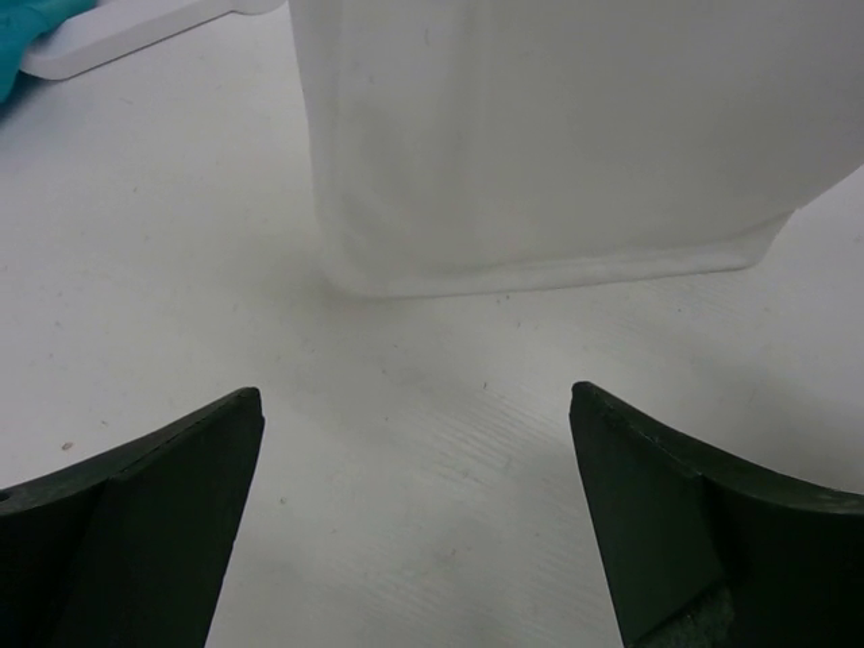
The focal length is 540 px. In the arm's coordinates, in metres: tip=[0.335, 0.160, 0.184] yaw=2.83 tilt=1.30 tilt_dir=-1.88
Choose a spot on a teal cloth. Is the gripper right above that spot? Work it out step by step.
Teal cloth: pixel (24, 26)
Where the gripper would land: (423, 483)
Offset right in the picture ≈ -0.274 m
Offset up in the picture ≈ 0.296 m
Picture right, in the arm's axes = (cos(yaw), sin(yaw)) = (cos(2.83), sin(2.83)) = (-0.952, 0.307)
Picture up, in the arm's axes = (-sin(yaw), cos(yaw)) = (-0.307, -0.952)
Move = offset right × picture right + offset up × picture up = -0.274 × (-0.952, 0.307) + 0.296 × (-0.307, -0.952) = (0.170, -0.366) m
Goal = tip + move = (0.335, 0.160) + (0.170, -0.366) = (0.505, -0.206) m
Length of the move = √(0.170² + (-0.366)²) = 0.404 m
Lined up (within 0.02 m)? 0.404 ≥ 0.02, so no
